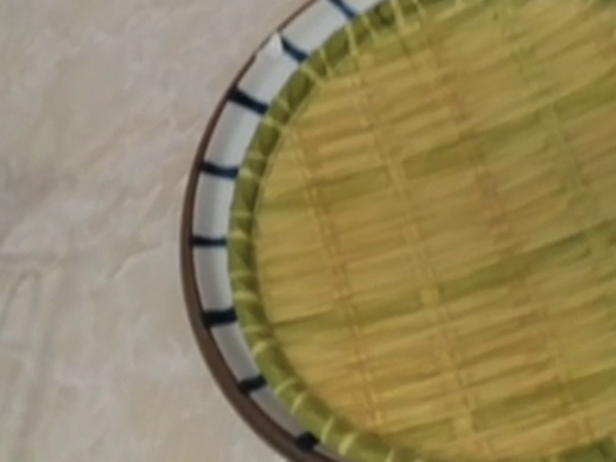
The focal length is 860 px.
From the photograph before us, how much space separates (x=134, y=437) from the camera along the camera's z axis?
329 mm

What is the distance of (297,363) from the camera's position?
268 millimetres

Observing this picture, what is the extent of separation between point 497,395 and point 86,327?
0.606 feet

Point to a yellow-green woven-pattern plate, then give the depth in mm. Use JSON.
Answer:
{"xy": [502, 228], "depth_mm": 269}

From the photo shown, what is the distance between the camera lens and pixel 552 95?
274 mm

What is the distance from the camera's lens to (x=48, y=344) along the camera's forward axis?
14.23 inches

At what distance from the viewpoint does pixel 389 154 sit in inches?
11.44

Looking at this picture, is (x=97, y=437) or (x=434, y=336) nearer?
(x=434, y=336)

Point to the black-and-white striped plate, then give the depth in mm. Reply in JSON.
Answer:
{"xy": [218, 171], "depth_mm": 323}

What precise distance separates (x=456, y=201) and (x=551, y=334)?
5.5 centimetres

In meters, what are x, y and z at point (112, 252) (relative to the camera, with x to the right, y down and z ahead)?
(-0.084, 0.009, 0.366)

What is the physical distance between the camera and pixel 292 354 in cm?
26.9

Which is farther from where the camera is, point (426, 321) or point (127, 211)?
point (127, 211)

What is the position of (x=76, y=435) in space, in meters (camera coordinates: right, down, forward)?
(-0.093, 0.083, 0.339)

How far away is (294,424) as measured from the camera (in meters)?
0.271

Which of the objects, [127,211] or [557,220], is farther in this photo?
[127,211]

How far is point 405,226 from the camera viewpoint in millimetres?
280

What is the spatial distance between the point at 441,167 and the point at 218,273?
88 mm

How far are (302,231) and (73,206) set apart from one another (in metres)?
0.142
